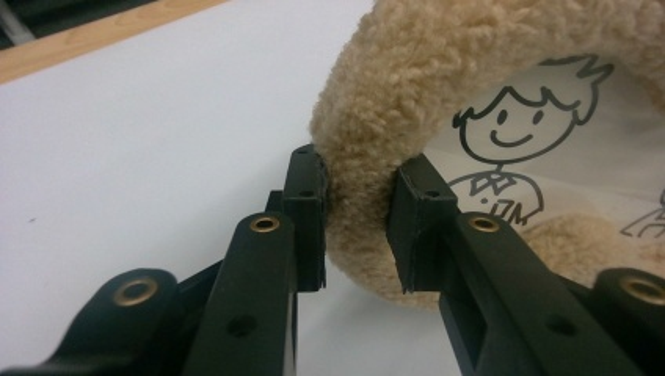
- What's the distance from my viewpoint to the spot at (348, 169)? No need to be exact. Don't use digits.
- one hundred millimetres
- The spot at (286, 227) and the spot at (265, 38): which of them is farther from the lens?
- the spot at (265, 38)
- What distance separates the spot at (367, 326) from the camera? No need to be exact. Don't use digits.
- one hundred fifty-six millimetres
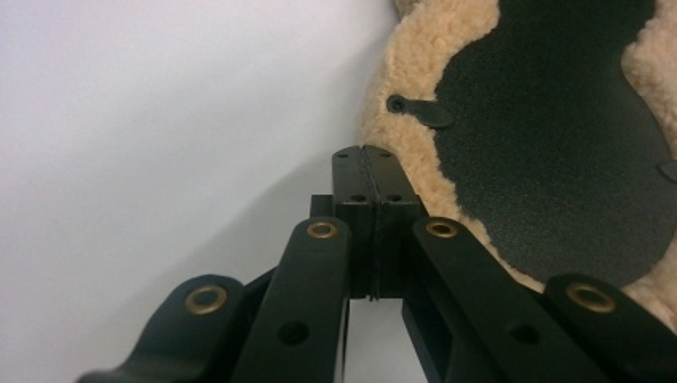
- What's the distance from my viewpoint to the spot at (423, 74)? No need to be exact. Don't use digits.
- one hundred six millimetres
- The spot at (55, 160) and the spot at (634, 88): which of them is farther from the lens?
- the spot at (634, 88)
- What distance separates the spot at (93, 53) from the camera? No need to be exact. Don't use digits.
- one hundred sixteen millimetres
